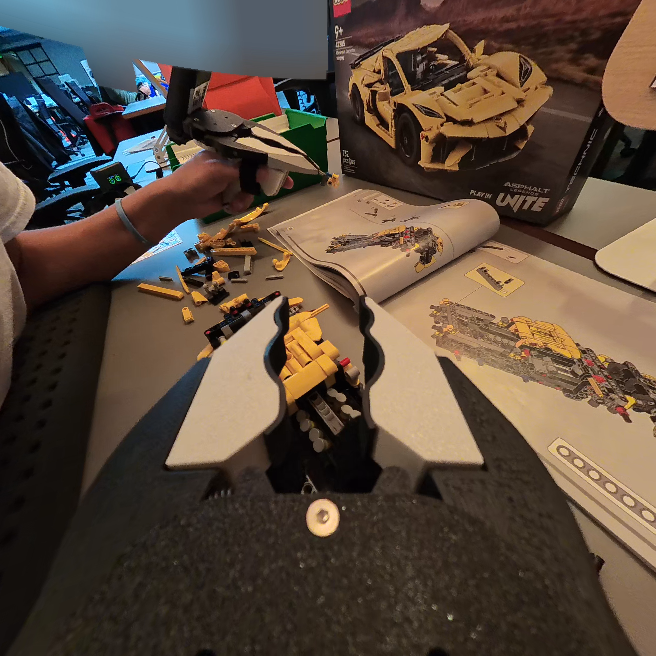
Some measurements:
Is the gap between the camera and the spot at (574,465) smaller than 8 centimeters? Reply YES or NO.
NO

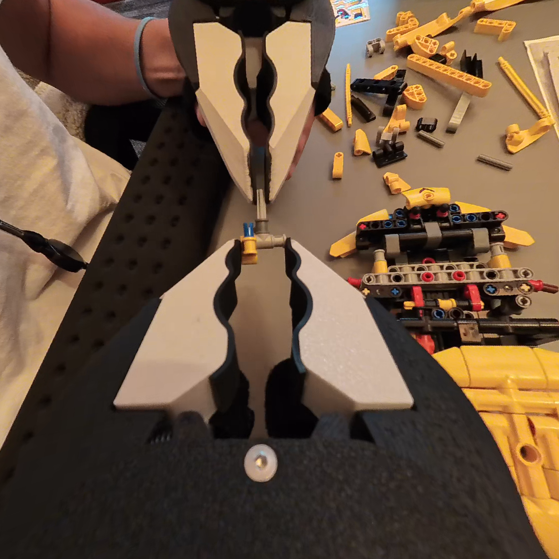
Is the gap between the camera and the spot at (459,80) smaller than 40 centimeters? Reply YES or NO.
YES

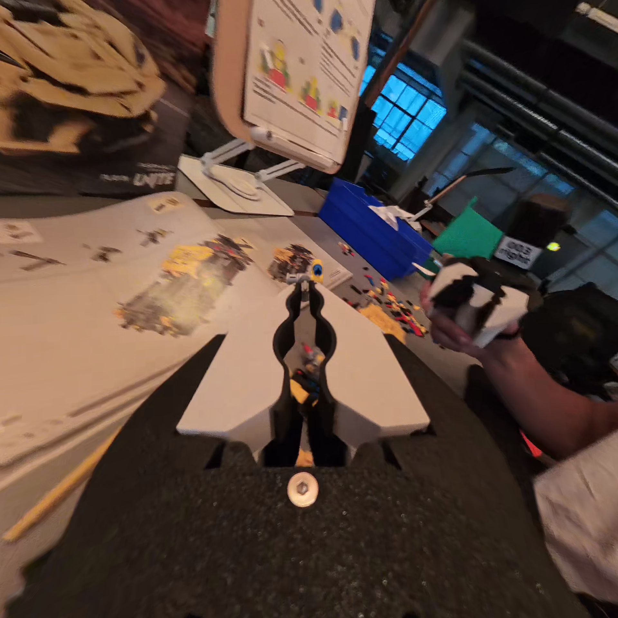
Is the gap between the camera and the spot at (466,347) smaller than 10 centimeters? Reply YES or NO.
NO

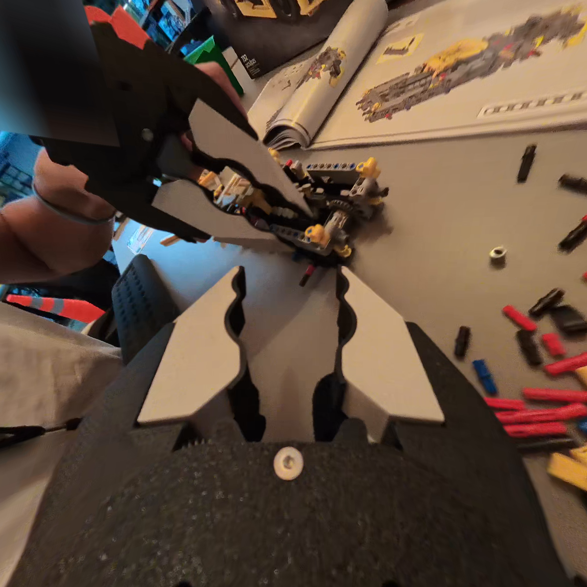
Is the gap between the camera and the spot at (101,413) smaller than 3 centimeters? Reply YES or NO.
NO

